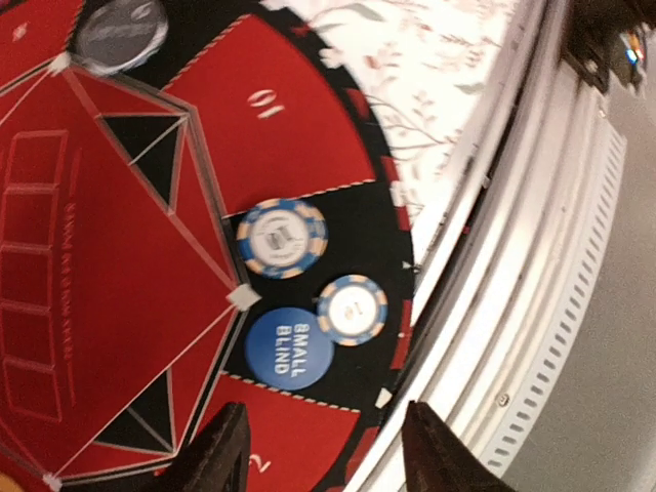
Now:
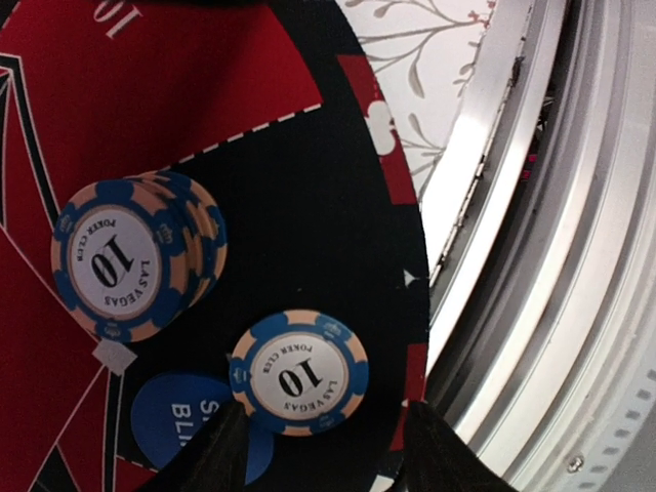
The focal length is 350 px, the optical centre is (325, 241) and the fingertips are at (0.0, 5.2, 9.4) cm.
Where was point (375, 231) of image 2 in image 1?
[391, 241]
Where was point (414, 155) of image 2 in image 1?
[411, 208]
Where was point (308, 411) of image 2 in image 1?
[355, 330]
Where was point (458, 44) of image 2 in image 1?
[438, 154]
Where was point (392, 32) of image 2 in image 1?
[406, 145]
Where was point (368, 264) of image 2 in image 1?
[387, 256]
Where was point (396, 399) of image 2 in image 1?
[396, 332]
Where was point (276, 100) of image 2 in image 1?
[352, 174]
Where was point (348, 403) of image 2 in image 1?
[375, 327]
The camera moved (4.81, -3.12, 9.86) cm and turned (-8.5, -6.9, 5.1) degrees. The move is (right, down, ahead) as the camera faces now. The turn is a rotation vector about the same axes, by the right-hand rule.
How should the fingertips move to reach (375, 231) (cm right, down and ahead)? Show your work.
Match in image 1: (391, 241)
Lens distortion: small
Without the rotation = (391, 241) rotated by (8.5, 6.9, -5.1) degrees = (434, 180)
Disparity in x = 434 - 375 = 59 px
Pixels from centre = 434 - 325 = 109 px
Depth = (focal length × move right - pixels from centre × move ahead) / disparity = (350 × 4.81 - 109 × 9.86) / 59 = (1683.5 - 1074.74) / 59 = 608.76 / 59 = 10.3 cm
Right of the camera = (x - centre x) × depth / focal length = (375 - 325) × 10.3 / 350 = 1.5 cm
Down from the camera = (y - centre y) × depth / focal length = (231 - 241) × 10.3 / 350 = -0.3 cm
Offset = (right, down, depth) - fingertips = (1.5, -0.3, 10.3) - (0.0, 5.2, 9.4) = (1.5, -5.5, 0.9) cm
Between the fingers? no
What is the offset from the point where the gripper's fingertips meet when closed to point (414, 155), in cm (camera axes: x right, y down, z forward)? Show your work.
Match in image 1: (411, 208)
Lens distortion: small
Without the rotation = (411, 208) rotated by (8.5, 6.9, -5.1) degrees = (454, 142)
Disparity in x = 454 - 414 = 40 px
Pixels from centre = 454 - 325 = 129 px
Depth = (focal length × move right - pixels from centre × move ahead) / disparity = (350 × 4.81 - 129 × 9.86) / 40 = (1683.5 - 1271.94) / 40 = 411.56 / 40 = 10.3 cm
Right of the camera = (x - centre x) × depth / focal length = (414 - 325) × 10.3 / 350 = 2.6 cm
Down from the camera = (y - centre y) × depth / focal length = (155 - 241) × 10.3 / 350 = -2.5 cm
Offset = (right, down, depth) - fingertips = (2.6, -2.5, 10.3) - (0.0, 5.2, 9.4) = (2.6, -7.7, 0.9) cm
Between the fingers? no
